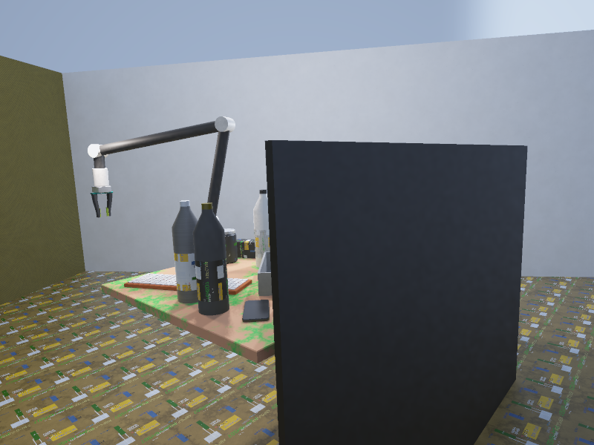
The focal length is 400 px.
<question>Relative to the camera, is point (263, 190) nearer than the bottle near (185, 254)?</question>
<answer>no</answer>
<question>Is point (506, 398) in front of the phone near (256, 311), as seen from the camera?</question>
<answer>no</answer>
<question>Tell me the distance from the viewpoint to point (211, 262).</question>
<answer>approximately 1.10 m</answer>
